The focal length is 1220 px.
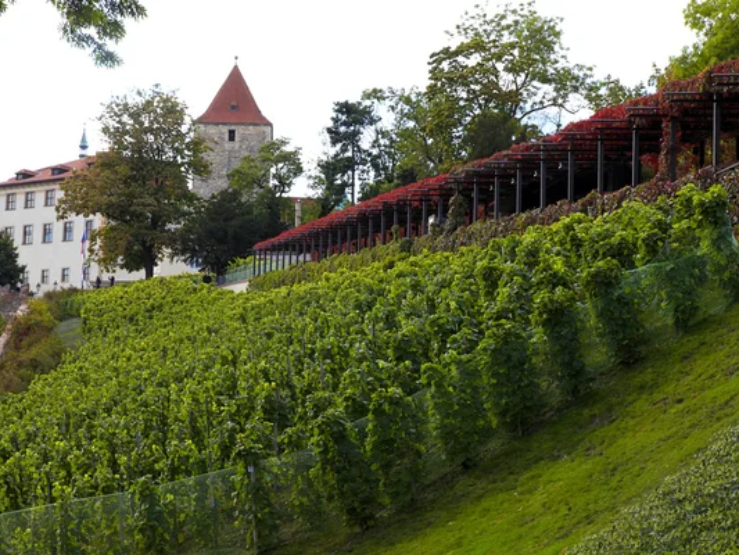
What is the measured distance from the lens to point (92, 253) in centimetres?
6530

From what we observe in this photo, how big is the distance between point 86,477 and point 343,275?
1521 cm

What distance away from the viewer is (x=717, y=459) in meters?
10.5

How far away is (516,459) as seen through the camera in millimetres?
14330

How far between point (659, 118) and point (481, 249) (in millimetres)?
5254

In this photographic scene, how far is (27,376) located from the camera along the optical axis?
3687 cm

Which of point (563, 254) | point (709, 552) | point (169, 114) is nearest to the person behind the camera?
point (709, 552)

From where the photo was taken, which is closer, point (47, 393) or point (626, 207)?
point (626, 207)

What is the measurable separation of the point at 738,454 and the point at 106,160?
2199 inches

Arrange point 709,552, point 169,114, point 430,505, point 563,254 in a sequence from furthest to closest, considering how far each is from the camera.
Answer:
point 169,114
point 563,254
point 430,505
point 709,552

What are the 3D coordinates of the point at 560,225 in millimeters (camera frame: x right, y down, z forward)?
(3141, -854, 20000)

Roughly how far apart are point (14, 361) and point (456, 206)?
1557cm

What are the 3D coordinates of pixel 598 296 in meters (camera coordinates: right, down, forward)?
(2.97, 0.24, 15.81)

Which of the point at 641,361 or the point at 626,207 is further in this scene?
the point at 626,207

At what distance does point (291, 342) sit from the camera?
2422 centimetres

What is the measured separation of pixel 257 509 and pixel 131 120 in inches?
2028

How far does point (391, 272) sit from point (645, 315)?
1175cm

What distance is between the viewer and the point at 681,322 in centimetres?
1581

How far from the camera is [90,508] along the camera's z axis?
631 inches

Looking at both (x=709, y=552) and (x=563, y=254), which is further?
(x=563, y=254)

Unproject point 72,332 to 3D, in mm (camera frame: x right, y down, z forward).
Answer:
(-11647, 2150, 47639)

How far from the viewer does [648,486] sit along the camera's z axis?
1136 centimetres

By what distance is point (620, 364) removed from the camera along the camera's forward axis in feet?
51.0
